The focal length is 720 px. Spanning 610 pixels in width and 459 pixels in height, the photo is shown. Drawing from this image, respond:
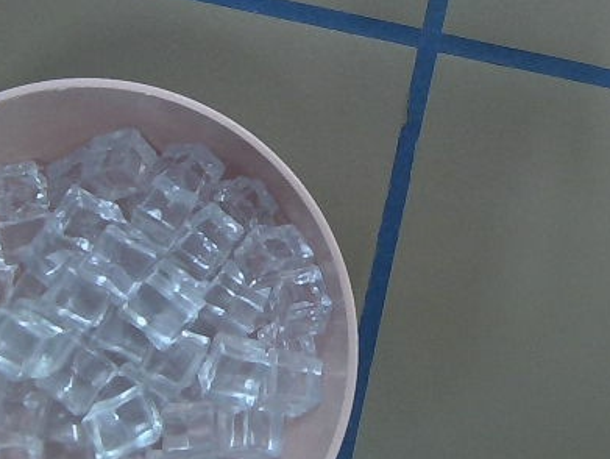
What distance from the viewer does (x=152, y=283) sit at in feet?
1.025

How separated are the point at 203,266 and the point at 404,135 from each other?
12.3 centimetres

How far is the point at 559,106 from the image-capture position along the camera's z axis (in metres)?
0.359

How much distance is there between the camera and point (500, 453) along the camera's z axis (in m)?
0.365

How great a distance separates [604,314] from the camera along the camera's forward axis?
0.361 m

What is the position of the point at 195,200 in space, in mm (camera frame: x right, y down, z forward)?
(-46, -13, 313)

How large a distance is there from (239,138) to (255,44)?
111mm

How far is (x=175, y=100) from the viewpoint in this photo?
0.270 meters

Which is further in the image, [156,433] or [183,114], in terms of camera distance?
[156,433]

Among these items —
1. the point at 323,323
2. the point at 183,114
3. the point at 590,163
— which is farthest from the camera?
the point at 590,163

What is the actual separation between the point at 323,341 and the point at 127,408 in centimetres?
8.8

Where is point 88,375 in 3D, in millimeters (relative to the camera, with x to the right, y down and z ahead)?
(-91, 62, 318)

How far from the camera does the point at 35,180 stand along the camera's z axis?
1.070 ft

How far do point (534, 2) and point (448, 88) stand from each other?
63 millimetres

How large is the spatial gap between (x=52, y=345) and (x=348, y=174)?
6.19 inches

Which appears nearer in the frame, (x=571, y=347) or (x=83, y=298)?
(x=83, y=298)

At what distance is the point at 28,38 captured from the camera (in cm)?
37.1

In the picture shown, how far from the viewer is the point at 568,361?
1.189 ft

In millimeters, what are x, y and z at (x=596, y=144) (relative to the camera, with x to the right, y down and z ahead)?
(150, -43, 359)

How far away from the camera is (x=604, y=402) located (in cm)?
36.2

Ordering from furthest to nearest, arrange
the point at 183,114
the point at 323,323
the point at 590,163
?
the point at 590,163 > the point at 323,323 > the point at 183,114

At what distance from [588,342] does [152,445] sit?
0.710 feet

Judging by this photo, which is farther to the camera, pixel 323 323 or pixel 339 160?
pixel 339 160
